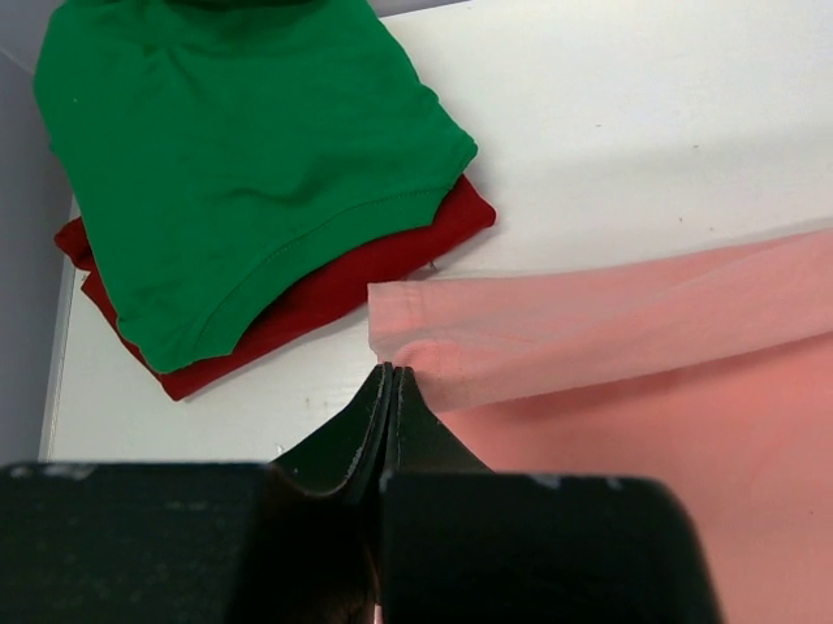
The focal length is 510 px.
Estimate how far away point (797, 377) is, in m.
0.24
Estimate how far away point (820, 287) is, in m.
0.24
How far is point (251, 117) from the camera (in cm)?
26.4
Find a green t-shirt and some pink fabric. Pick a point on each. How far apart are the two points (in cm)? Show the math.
Green t-shirt: at (247, 142), depth ~ 26.2 cm
Pink fabric: at (681, 371), depth ~ 25.5 cm
Gap in the image plane ~ 25.0 cm
Depth gap = 26.2 - 25.5 = 0.7 cm
Distance = sqrt(gap in the image plane**2 + depth gap**2) = sqrt(25.0**2 + 0.7**2) = 25.0 cm
